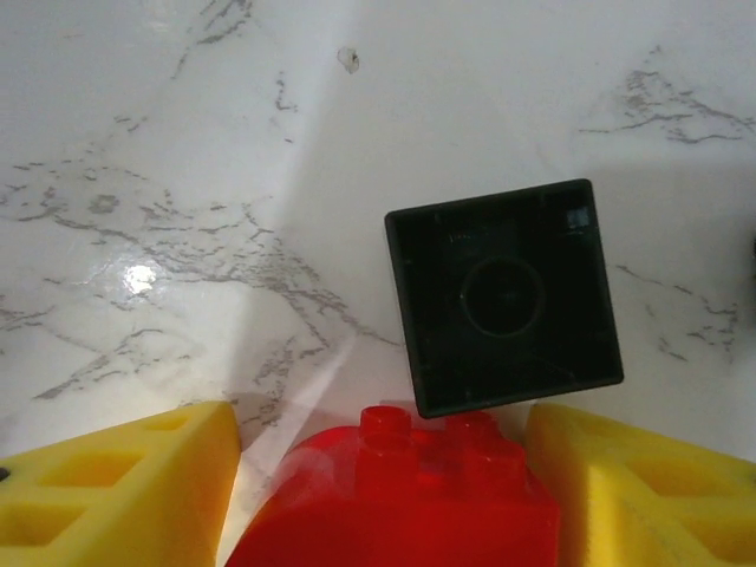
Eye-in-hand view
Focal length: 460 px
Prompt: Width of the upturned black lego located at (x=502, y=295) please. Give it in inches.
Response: about 1.2in

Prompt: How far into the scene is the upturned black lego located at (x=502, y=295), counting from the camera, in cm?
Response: about 7.2cm

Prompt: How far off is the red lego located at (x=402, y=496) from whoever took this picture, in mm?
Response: about 63mm

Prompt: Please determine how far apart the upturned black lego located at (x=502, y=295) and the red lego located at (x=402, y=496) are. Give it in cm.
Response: about 3.3cm

